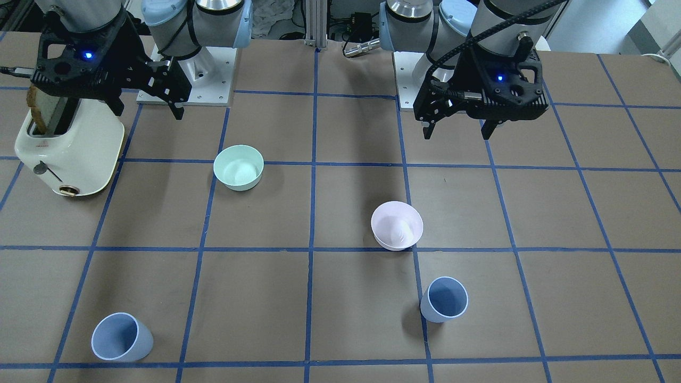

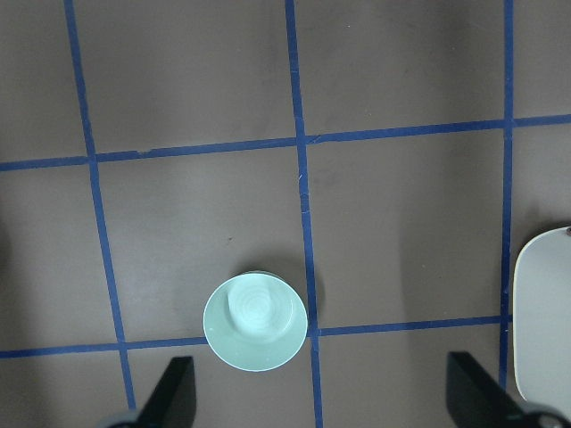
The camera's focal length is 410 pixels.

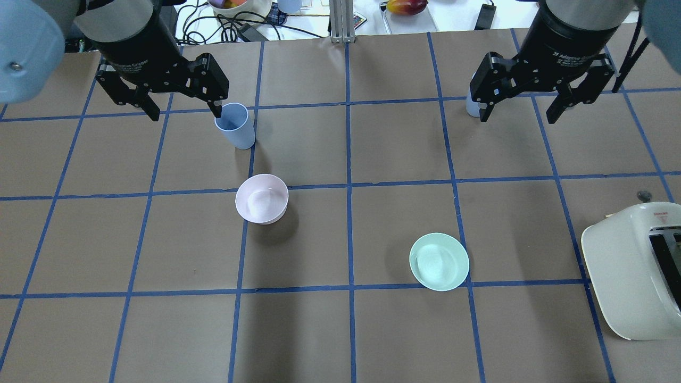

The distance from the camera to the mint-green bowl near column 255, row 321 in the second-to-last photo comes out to 51 centimeters.
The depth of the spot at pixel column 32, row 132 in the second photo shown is 48 centimeters.
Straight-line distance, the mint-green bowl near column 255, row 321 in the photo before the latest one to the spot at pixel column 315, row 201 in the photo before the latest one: 17 centimeters.
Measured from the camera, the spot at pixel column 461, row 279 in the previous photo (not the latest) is 50 centimeters away.
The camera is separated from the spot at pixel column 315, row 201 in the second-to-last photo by 49 centimeters.
